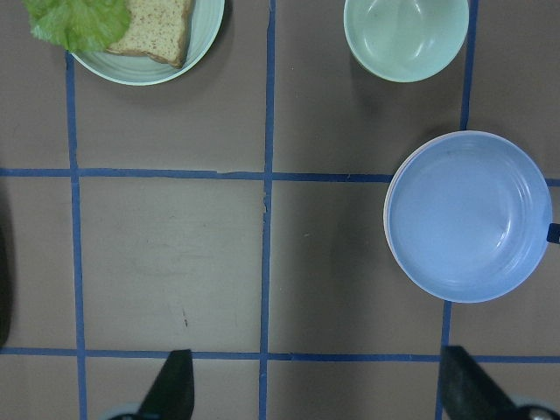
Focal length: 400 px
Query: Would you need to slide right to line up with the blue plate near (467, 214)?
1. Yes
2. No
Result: 1
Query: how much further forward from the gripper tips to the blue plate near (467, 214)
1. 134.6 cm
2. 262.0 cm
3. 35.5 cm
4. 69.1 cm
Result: 3
